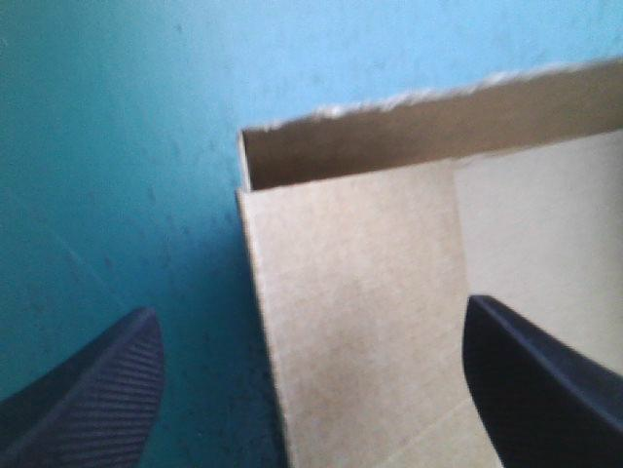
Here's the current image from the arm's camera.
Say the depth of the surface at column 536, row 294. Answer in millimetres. About 258 millimetres from the camera.
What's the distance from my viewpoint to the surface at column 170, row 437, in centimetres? Looks like 23.9 centimetres.
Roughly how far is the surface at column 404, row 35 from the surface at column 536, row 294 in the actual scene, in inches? That's roughly 6.0 inches.
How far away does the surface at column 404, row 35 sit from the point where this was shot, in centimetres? 25.1 centimetres.
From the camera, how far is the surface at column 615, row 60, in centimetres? Approximately 15.6 centimetres.
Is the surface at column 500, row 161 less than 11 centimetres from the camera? nope
